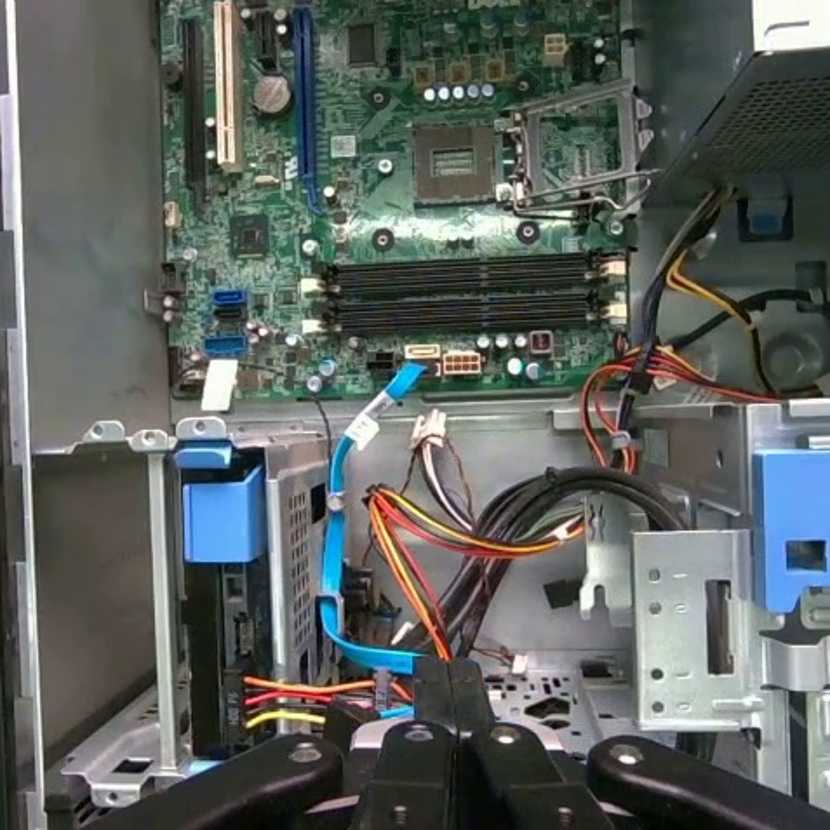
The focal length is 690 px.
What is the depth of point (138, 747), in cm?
25.5
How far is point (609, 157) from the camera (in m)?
0.35
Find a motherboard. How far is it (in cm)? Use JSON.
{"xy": [395, 167], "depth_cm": 36.0}
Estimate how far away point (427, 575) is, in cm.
37.4
